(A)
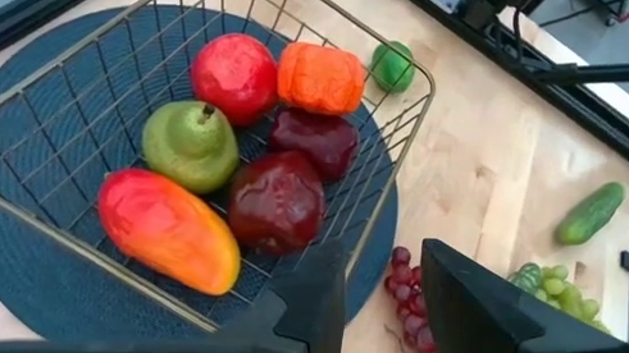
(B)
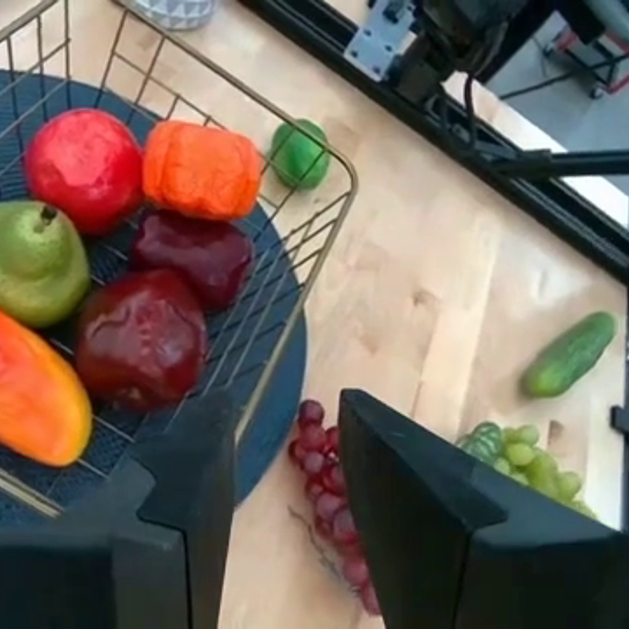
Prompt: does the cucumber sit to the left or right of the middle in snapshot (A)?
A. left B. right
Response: B. right

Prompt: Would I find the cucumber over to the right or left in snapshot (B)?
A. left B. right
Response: B. right

